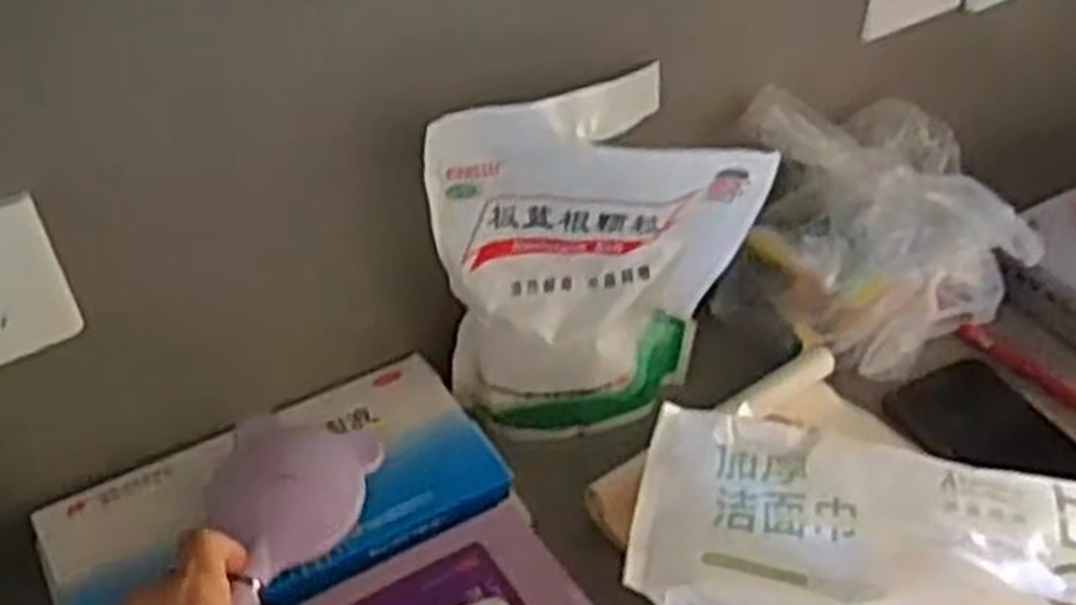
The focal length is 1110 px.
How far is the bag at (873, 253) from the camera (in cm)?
73.3
